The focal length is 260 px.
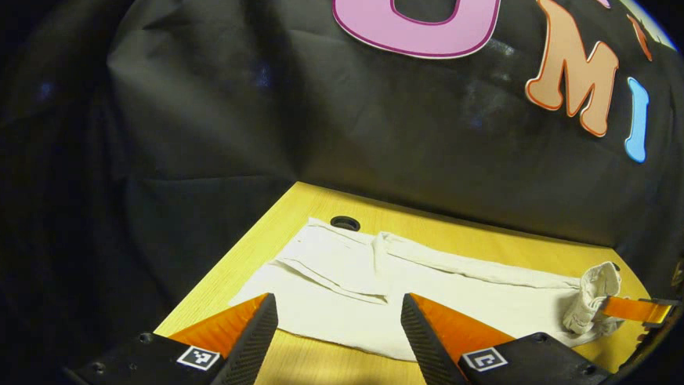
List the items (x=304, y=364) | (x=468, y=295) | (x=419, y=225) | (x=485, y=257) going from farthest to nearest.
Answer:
(x=419, y=225) → (x=485, y=257) → (x=468, y=295) → (x=304, y=364)

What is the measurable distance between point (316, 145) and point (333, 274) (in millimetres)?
275

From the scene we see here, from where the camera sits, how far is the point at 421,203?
1.649 ft

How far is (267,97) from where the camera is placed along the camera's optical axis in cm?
41.7

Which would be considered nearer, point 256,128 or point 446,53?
point 446,53

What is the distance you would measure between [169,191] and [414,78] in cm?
52.3

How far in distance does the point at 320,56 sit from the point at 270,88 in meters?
0.111

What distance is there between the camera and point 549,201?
16.84 inches

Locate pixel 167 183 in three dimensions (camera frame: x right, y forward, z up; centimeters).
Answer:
(-35.6, 42.2, 2.0)

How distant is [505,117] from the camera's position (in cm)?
35.9

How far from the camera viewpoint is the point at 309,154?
19.06 inches

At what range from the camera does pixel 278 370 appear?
187 millimetres

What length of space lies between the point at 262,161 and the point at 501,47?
0.507 metres

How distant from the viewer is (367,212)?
491 millimetres

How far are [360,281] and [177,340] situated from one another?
258mm

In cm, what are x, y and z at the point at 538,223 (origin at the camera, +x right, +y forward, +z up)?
(47.5, 46.6, -8.4)

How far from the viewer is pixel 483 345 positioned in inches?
3.01

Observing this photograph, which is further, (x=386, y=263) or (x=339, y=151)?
(x=339, y=151)

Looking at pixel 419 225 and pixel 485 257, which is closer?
pixel 485 257

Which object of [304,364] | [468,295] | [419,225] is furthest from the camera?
[419,225]

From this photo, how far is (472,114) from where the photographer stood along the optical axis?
37.3 centimetres

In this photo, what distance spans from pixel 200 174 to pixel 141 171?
138mm

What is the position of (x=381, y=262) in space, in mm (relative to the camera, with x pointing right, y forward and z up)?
(55, 340, -112)
